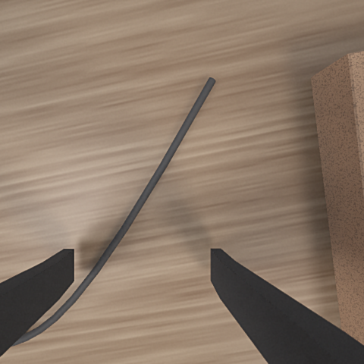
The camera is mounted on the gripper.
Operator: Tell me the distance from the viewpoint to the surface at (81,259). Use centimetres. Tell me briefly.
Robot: Roughly 14.0 centimeters from the viewpoint.
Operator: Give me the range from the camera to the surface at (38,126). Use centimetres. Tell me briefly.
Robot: 13.2 centimeters from the camera.
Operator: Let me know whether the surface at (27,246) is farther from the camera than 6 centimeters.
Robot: yes
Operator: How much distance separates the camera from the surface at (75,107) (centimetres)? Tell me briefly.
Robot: Estimated at 13.4 centimeters.
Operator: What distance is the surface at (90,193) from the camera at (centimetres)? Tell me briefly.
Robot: The camera is 13.8 centimeters from the surface at (90,193).
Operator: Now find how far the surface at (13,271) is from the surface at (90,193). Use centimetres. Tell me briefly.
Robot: About 8.4 centimeters.
